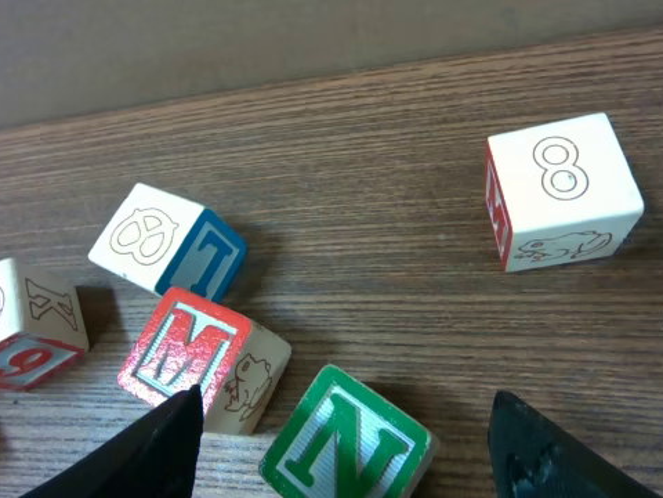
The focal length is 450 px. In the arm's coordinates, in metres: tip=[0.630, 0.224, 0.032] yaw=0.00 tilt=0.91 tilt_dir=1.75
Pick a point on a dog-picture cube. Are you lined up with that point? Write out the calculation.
Dog-picture cube: pixel (10, 316)
Going straight down, the gripper lands at: (349, 415)
Gap right in the image ~ -0.107 m
Gap up in the image ~ 0.030 m
Image right, in the arm's axes = (cos(yaw), sin(yaw)) = (cos(0.00), sin(0.00)) = (1.000, 0.000)
Image up, in the arm's axes = (-sin(yaw), cos(yaw)) = (0.000, 1.000)
Move = gap right * image right + gap up * image up = -0.107 * (1.000, 0.000) + 0.030 * (0.000, 1.000) = (-0.107, 0.030) m
Target = tip + move = (0.630, 0.224) + (-0.107, 0.030) = (0.523, 0.254) m
Length of the move = sqrt((-0.107)**2 + 0.030**2) = 0.111 m
Lined up (within 0.02 m)? 0.111 >= 0.02, so no
